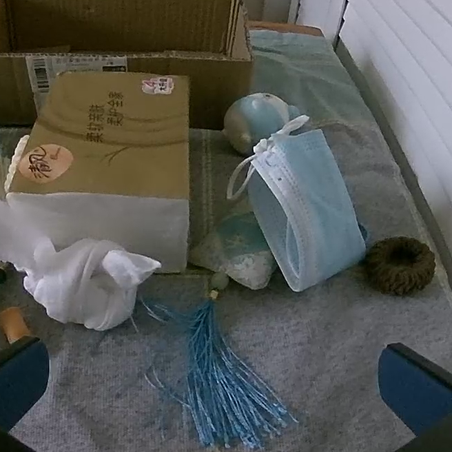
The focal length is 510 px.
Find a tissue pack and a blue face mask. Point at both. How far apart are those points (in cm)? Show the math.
Tissue pack: at (104, 156), depth ≈ 26.7 cm
Blue face mask: at (300, 196), depth ≈ 26.8 cm
Offset across the image ≈ 10.6 cm
Depth offset = 26.8 - 26.7 = 0.1 cm
Distance = √(offset across the image² + depth offset²) = √(10.6² + 0.1²) = 10.6 cm
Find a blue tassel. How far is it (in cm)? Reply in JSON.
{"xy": [231, 404], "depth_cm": 23.4}
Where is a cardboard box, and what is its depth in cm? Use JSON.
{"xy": [32, 34], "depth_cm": 44.7}
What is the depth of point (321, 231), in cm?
27.5
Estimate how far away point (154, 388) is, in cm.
24.0
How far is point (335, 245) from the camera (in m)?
0.281
